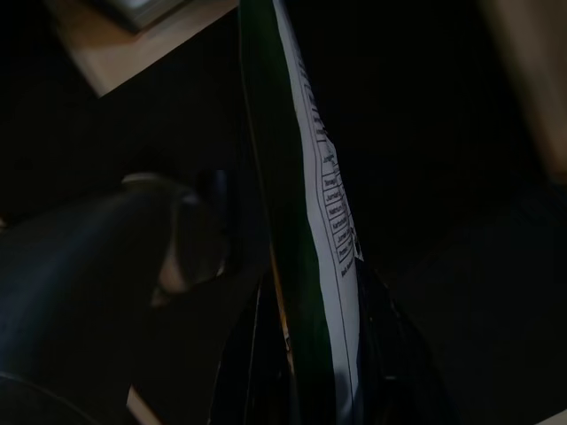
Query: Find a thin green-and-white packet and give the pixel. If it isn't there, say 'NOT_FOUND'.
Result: [305, 204]
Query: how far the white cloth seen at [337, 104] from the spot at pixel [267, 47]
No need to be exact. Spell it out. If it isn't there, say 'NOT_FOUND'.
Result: NOT_FOUND
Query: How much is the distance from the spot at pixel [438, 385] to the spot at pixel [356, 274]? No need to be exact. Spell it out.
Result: twenty-six millimetres
